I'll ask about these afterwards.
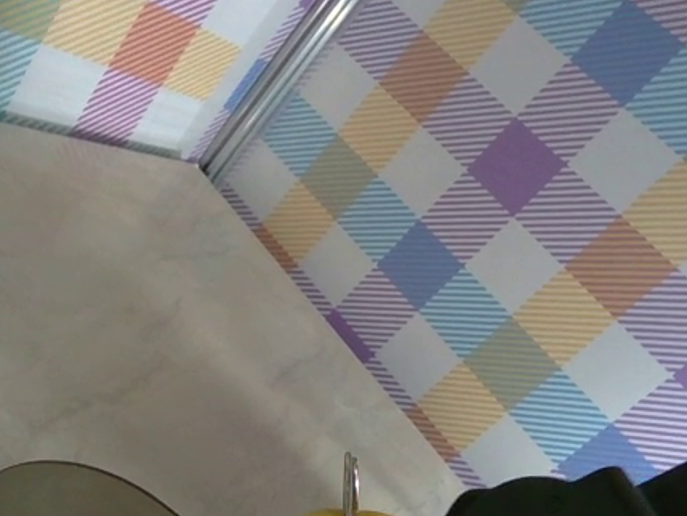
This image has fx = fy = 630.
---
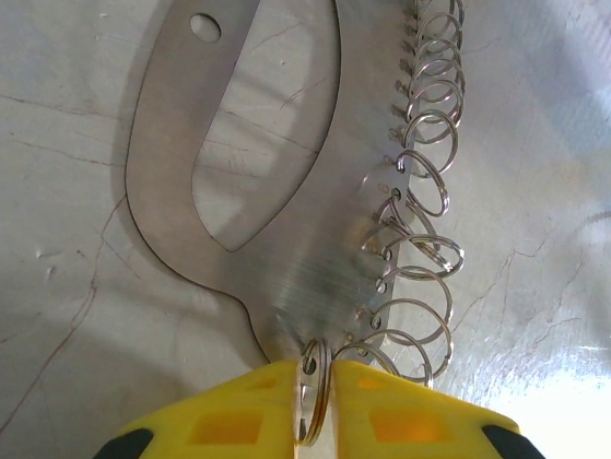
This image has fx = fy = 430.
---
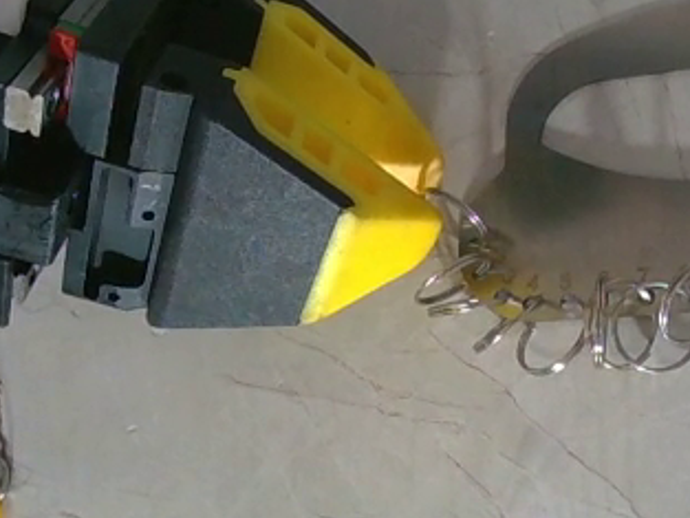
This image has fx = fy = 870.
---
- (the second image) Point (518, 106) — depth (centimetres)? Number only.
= 20.6
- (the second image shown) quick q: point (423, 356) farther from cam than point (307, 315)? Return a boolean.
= True
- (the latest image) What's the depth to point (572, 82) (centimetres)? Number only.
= 23.5
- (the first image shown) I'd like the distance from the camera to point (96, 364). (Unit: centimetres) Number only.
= 46.7
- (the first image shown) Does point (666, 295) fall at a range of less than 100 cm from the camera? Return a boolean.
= True
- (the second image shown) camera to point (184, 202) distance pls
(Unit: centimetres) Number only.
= 9.7
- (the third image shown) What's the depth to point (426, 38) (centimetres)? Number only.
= 26.1
